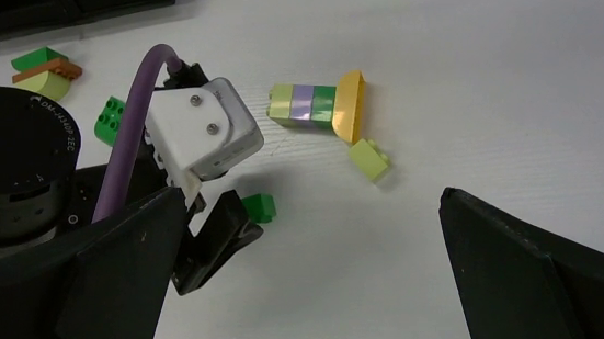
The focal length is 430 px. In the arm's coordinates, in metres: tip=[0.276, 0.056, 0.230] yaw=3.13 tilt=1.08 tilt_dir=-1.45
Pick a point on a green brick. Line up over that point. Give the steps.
Green brick: pixel (44, 55)
Going straight down, the gripper lands at: (381, 216)
Gap right in the picture ≈ -0.348 m
Gap up in the picture ≈ 0.173 m
Picture right, in the arm's axes = (cos(yaw), sin(yaw)) = (cos(3.13), sin(3.13)) = (-1.000, 0.012)
Picture up, in the arm's axes = (-sin(yaw), cos(yaw)) = (-0.012, -1.000)
Move = gap right × picture right + gap up × picture up = -0.348 × (-1.000, 0.012) + 0.173 × (-0.012, -1.000) = (0.346, -0.177) m
Target = tip + move = (0.276, 0.056) + (0.346, -0.177) = (0.622, -0.121) m
Distance to move = √(0.346² + (-0.177)²) = 0.389 m
Already lined up (within 0.02 m)? 0.389 ≥ 0.02, so no
